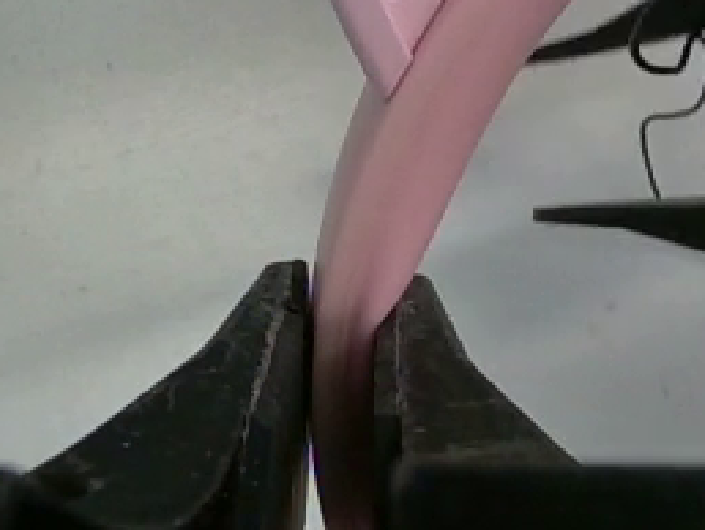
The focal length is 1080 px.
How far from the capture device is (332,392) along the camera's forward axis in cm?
12.8

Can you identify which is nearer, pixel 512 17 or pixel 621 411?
pixel 512 17

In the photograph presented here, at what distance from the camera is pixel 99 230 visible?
0.47 meters

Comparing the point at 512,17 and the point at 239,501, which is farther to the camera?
the point at 512,17

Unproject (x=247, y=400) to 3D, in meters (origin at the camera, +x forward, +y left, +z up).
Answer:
(0.098, 0.009, -0.012)

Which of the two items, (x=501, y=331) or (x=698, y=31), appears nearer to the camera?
(x=698, y=31)

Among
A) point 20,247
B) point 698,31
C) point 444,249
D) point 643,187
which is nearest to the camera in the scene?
point 698,31

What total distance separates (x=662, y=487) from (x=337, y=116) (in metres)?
0.49

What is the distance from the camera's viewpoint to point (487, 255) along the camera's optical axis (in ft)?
1.77

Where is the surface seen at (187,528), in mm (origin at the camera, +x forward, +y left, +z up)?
(64, 9, -15)

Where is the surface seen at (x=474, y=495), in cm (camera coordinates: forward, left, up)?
(3.9, -0.4, -0.8)

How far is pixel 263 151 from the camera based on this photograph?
50.1cm

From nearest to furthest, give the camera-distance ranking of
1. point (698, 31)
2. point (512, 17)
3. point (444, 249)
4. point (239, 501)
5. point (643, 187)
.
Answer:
point (239, 501), point (512, 17), point (698, 31), point (444, 249), point (643, 187)

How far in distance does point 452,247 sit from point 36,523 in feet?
1.62

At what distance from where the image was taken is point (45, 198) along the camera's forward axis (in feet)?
1.53

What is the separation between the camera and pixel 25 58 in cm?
46.6

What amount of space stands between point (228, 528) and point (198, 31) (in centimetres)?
43.9

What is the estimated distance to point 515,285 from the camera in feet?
1.78

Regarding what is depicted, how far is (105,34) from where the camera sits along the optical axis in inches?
18.84

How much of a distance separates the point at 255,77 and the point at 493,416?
1.392 feet

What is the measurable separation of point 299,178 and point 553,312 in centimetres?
14.9

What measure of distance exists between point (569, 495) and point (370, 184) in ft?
0.28

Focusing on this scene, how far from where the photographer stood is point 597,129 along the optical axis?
0.56 metres
